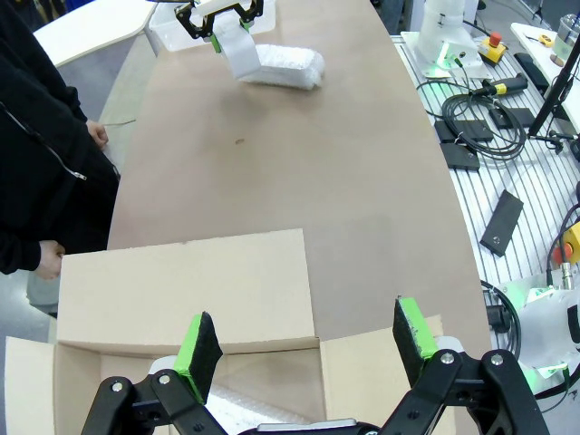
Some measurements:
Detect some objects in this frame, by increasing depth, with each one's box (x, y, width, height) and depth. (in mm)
1. open cardboard box: [5, 230, 404, 205]; 347 mm
2. red emergency stop button: [552, 243, 21, 22]; 528 mm
3. black rectangular plate: [479, 190, 45, 66]; 583 mm
4. clear plastic bin: [148, 0, 128, 53]; 665 mm
5. black rectangular plate: [440, 143, 40, 28]; 673 mm
6. black rectangular plate: [434, 120, 60, 23]; 701 mm
7. black rectangular plate: [488, 108, 47, 21]; 707 mm
8. red emergency stop button: [489, 32, 12, 15]; 747 mm

